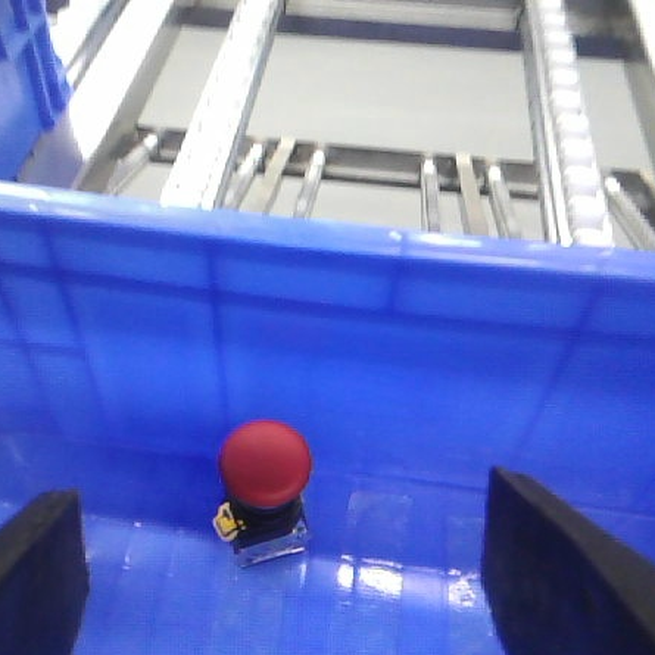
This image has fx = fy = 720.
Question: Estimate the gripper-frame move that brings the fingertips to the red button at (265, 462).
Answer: left: 0.004 m / down: 0.078 m / forward: 0.156 m

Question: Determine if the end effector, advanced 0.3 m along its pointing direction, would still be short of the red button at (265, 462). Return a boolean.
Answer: false

